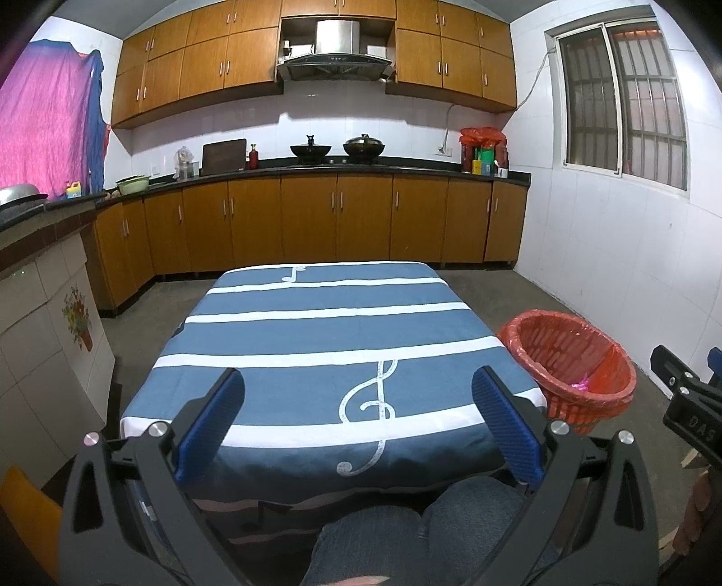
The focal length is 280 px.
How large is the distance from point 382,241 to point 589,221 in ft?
4.79

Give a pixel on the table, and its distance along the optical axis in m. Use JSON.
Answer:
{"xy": [325, 325], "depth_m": 0.452}

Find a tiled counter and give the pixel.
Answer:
(41,325)

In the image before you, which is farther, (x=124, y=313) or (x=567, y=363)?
(x=124, y=313)

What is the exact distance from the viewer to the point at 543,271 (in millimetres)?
1781

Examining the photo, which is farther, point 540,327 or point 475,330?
point 540,327

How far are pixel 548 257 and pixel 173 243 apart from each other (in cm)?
279.8

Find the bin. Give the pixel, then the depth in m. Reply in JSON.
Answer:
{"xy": [571, 361], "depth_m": 0.466}

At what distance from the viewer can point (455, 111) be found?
201.6cm

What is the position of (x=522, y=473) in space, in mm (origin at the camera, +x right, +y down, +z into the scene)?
(50, 55, 62)

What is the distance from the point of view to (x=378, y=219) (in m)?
1.85

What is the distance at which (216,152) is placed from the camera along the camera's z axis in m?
1.90

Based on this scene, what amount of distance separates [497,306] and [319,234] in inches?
49.48

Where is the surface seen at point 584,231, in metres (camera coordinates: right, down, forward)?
(1.453, -0.409, 1.326)

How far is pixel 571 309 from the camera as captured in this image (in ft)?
4.89

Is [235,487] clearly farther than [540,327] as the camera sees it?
No

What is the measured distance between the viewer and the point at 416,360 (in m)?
0.37

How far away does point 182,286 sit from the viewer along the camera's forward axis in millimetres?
1763

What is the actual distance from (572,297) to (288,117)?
257.3cm

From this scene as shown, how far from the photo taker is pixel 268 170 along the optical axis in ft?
5.37
